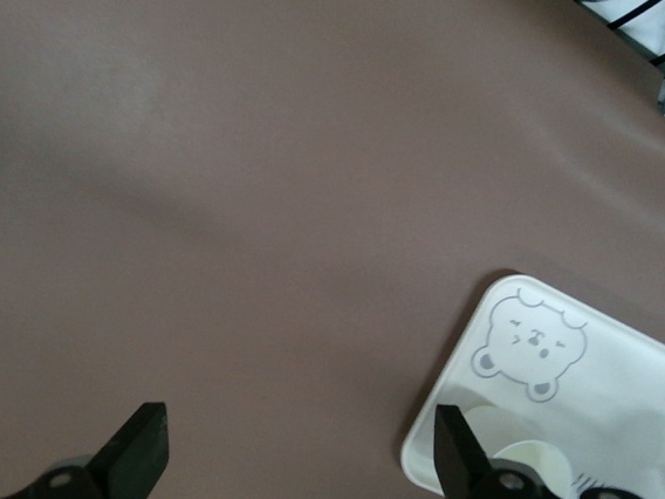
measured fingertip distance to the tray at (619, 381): 15.9 inches
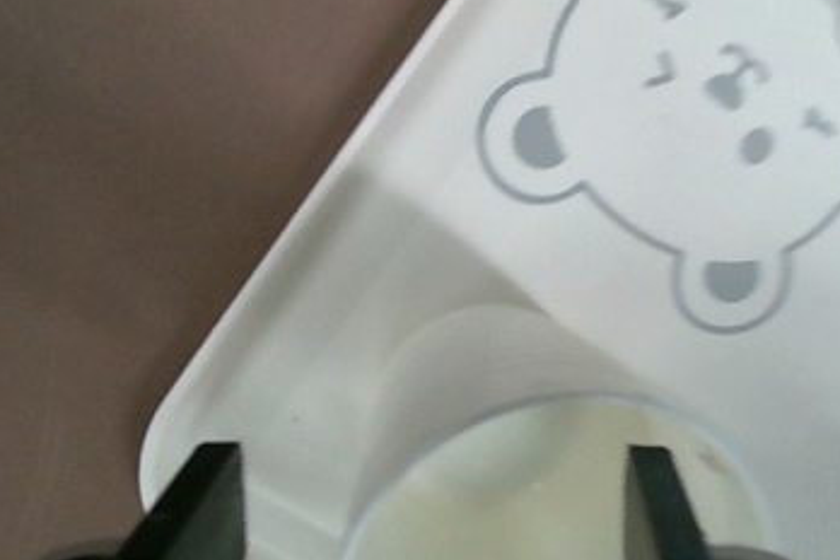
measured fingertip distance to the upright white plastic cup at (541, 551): 2.6 inches
